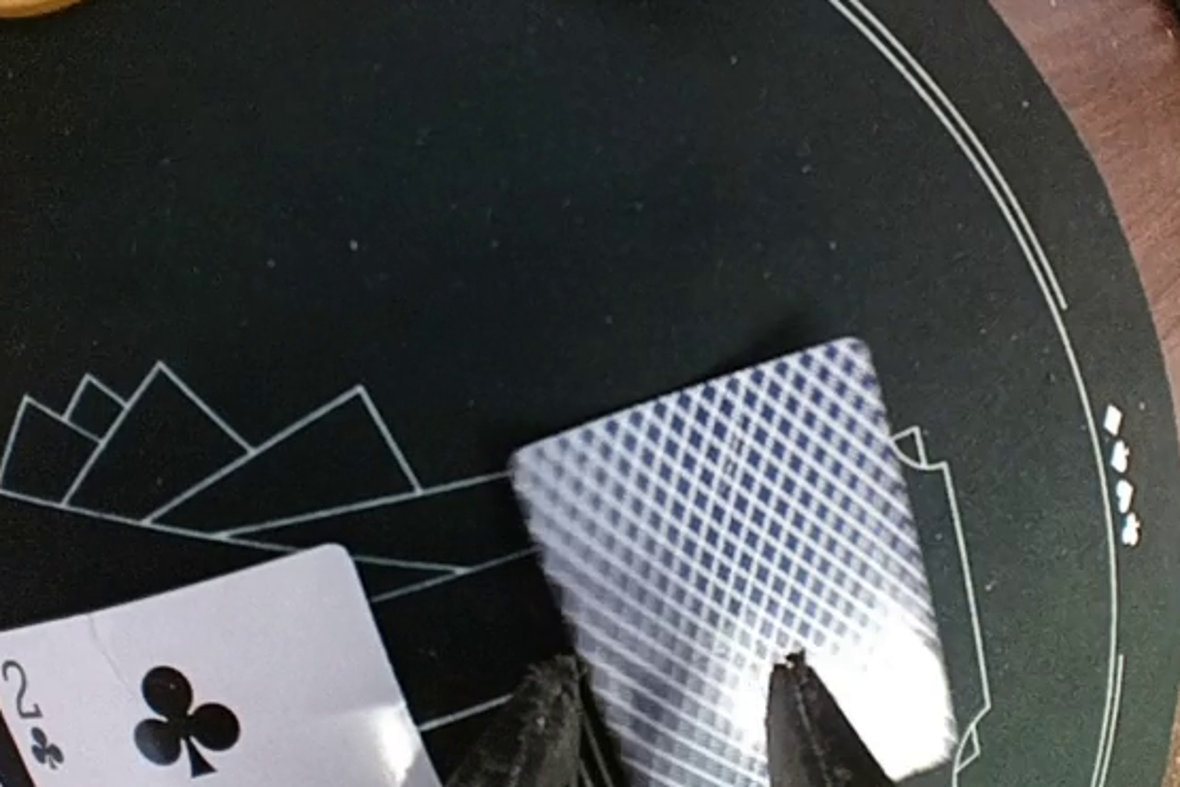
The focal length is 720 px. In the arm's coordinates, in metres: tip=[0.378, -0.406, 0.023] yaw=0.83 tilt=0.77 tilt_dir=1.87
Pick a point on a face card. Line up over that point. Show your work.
Face card: pixel (723, 528)
Spot straight below the gripper: (657, 684)
Gap right in the picture ≈ 0.010 m
Gap up in the picture ≈ 0.024 m
Picture right, in the arm's axes = (cos(yaw), sin(yaw)) = (cos(0.83), sin(0.83)) = (0.675, 0.738)
Picture up, in the arm's axes = (-sin(yaw), cos(yaw)) = (-0.738, 0.675)
Move = gap right × picture right + gap up × picture up = 0.010 × (0.675, 0.738) + 0.024 × (-0.738, 0.675) = (-0.011, 0.024) m
Target = tip + move = (0.378, -0.406) + (-0.011, 0.024) = (0.367, -0.382) m
Length of the move = √((-0.011)² + 0.024²) = 0.026 m
Lined up before the move (within 0.02 m)? 0.026 ≥ 0.02, so no
